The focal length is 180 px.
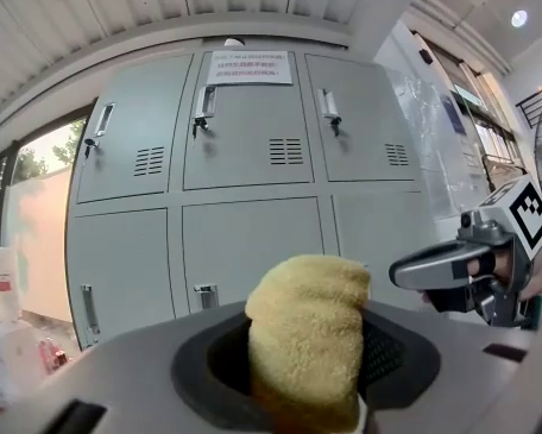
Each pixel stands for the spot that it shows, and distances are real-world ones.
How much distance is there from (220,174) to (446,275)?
0.378 m

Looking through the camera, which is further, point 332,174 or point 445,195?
point 445,195

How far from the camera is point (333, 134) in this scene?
373mm

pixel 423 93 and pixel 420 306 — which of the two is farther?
pixel 423 93

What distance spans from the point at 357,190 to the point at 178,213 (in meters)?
0.364

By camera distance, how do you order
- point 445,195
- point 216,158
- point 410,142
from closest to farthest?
point 216,158 < point 410,142 < point 445,195

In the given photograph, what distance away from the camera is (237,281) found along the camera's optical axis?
1.042ft

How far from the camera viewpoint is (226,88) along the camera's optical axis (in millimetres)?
378

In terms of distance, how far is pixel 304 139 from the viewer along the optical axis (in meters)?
0.366

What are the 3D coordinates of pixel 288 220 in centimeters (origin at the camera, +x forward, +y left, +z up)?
(33.8, -3.2, -0.7)

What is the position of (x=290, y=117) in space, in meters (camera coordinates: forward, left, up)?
(0.374, -0.040, 0.228)

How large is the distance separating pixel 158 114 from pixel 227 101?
166 mm

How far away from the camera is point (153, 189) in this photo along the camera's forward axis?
0.335 m

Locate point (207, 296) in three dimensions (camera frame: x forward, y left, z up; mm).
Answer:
(311, 118, -144)

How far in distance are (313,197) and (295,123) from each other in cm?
17.9

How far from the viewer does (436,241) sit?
342mm

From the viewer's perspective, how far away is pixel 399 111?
0.401 m

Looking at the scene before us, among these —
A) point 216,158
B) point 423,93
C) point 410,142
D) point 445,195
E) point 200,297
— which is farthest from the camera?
point 423,93

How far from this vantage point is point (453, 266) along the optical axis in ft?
0.380

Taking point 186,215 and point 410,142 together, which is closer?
point 186,215

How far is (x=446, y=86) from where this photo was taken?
1.046 meters

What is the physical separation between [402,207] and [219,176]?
0.413 m

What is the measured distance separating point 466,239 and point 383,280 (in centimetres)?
21.4
